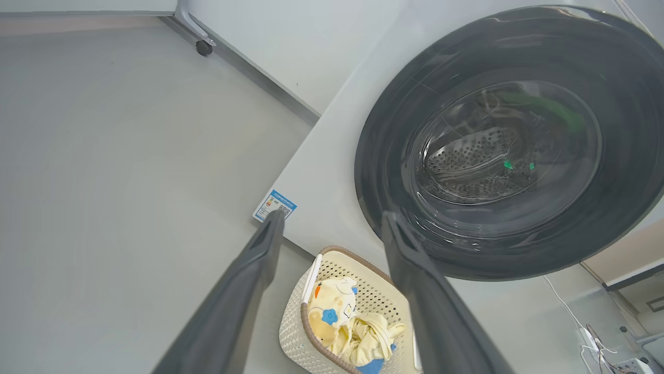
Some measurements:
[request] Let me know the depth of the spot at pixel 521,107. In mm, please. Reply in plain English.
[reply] The camera sees the spot at pixel 521,107 at a depth of 396 millimetres.
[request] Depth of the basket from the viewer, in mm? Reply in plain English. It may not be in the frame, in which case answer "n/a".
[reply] From the lens, the basket is about 438 millimetres away.
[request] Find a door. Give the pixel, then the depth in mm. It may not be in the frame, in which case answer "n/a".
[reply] 519,145, 442 millimetres
